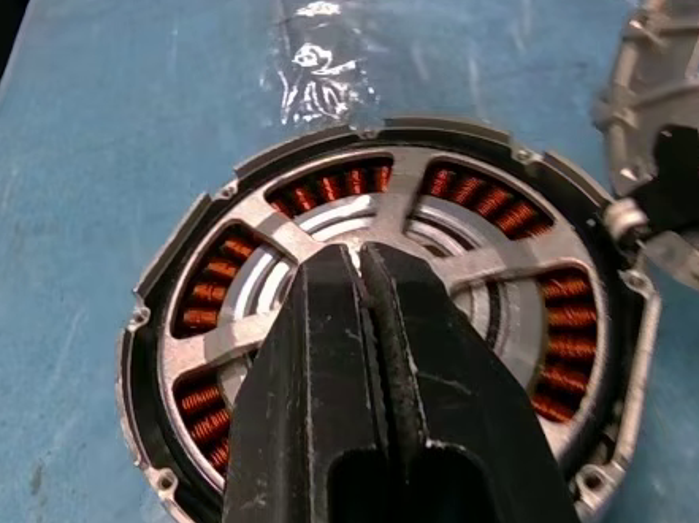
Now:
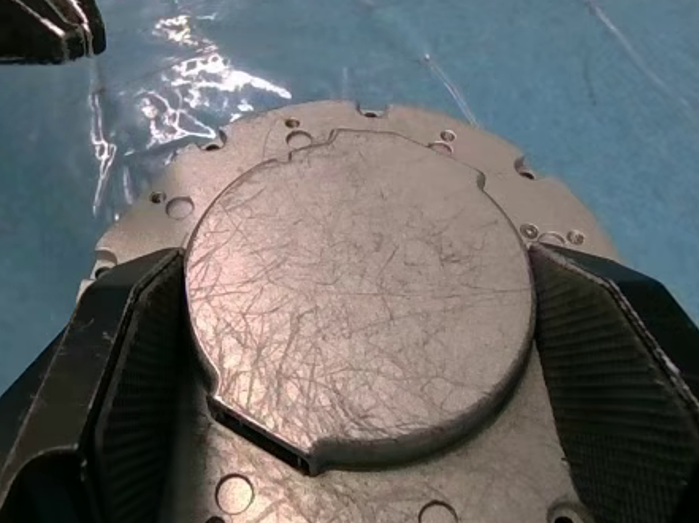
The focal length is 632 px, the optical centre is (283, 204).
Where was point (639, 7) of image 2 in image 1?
out of view
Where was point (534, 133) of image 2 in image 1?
out of view
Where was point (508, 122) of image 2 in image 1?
out of view
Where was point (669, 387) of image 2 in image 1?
on the gripper
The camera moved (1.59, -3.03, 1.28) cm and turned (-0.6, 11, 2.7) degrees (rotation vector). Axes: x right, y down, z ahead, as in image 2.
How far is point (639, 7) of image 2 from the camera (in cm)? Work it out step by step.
Match in image 1: out of view, so can't triangulate
Estimated depth ≈ 20.7 cm
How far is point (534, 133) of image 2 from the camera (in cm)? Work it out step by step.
Match in image 1: out of view, so can't triangulate
Estimated depth ≈ 17.9 cm
